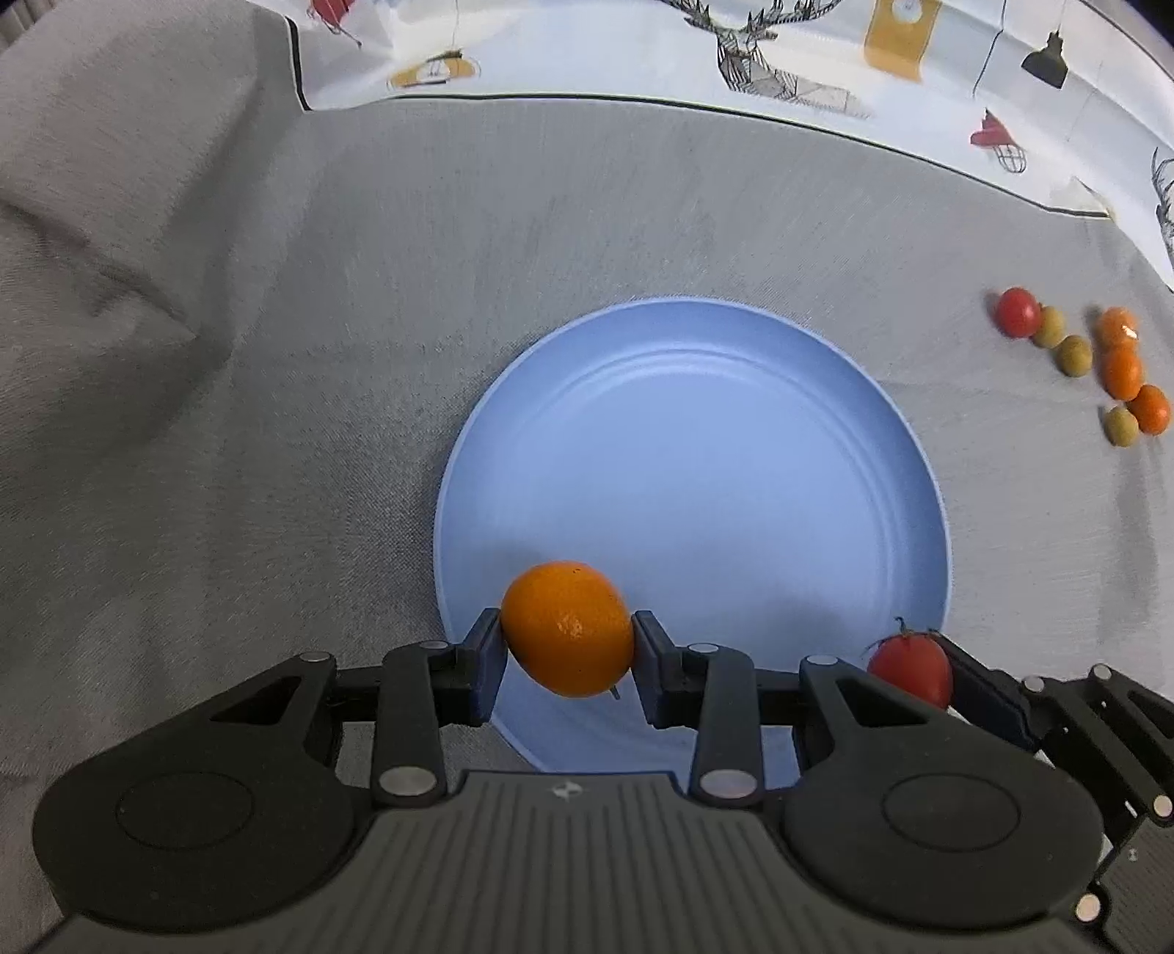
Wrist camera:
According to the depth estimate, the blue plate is 20.5 cm from the camera.
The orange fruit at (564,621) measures 3.0 cm across.
